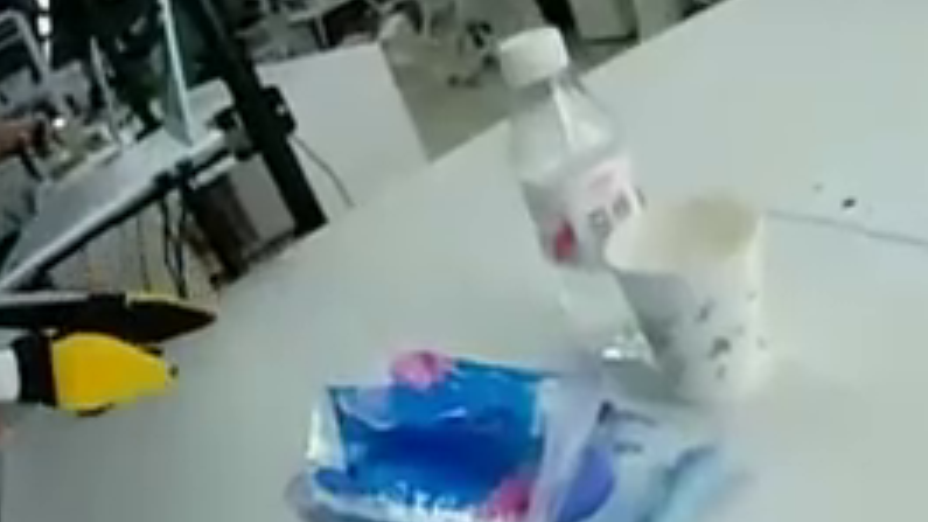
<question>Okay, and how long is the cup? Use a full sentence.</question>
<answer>The real-world length of the cup comes to approximately 0.095 meters.</answer>
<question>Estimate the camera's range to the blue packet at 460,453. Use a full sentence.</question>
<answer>In camera coordinates, the blue packet at 460,453 has a depth of 0.330 meters.</answer>
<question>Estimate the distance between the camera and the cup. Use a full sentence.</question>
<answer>The cup is at a depth of 0.314 meters.</answer>
